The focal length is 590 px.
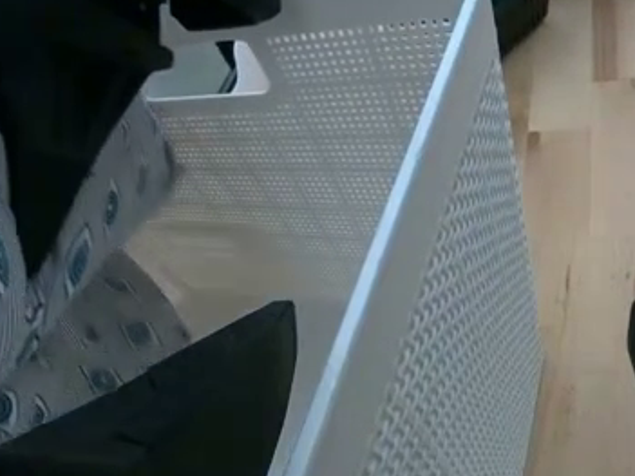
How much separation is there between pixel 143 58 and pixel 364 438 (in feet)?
0.400

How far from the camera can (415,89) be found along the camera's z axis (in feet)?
0.701

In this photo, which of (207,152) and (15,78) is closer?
(15,78)

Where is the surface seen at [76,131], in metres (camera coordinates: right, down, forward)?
(-0.064, -0.029, 0.170)

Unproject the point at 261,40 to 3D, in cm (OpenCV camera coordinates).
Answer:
(-2.0, -7.3, 22.0)

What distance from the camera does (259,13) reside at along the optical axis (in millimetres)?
170

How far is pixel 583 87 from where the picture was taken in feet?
1.297

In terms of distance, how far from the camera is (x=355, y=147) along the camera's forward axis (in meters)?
0.248

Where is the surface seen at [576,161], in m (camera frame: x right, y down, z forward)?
(0.168, -0.049, 0.359)

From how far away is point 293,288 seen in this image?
12.82 inches

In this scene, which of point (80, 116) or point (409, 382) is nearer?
point (409, 382)

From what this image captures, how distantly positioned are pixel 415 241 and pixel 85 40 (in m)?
0.099

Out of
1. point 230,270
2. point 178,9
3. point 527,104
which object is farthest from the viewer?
point 527,104

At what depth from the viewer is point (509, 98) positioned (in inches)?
16.53

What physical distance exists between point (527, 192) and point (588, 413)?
149mm

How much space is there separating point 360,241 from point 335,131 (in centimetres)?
6.5

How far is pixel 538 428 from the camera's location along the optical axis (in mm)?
277

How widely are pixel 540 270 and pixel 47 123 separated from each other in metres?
0.263

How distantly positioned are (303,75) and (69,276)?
108 millimetres

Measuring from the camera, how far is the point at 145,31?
0.170 m

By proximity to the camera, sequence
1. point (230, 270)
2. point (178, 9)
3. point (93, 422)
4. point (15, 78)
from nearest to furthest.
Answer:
point (93, 422), point (15, 78), point (178, 9), point (230, 270)

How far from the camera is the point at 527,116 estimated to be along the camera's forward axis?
0.402 meters

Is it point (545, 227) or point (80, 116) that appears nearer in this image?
point (80, 116)
